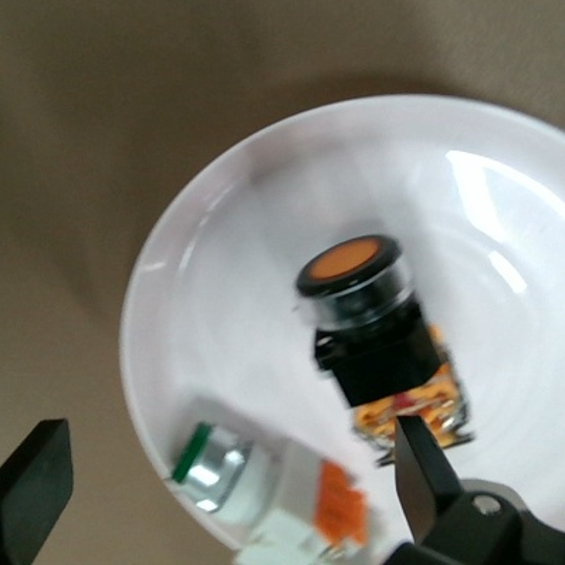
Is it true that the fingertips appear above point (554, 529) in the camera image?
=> yes
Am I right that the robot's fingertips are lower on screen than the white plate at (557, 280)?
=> yes
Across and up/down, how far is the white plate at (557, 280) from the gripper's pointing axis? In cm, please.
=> 10.4 to the right, then 4.1 up
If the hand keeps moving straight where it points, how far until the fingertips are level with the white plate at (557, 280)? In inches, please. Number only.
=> 0.6
